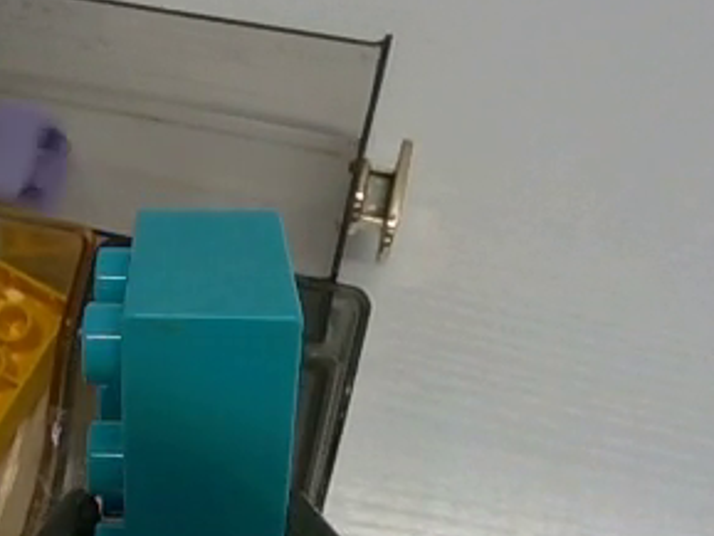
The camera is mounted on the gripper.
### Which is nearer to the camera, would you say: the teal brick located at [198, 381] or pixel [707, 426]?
teal brick located at [198, 381]

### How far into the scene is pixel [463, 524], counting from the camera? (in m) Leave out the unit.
0.32

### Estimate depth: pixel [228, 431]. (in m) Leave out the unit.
0.11

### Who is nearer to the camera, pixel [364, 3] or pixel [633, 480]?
pixel [633, 480]

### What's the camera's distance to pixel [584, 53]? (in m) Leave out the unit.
0.38

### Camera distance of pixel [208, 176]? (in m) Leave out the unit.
0.35

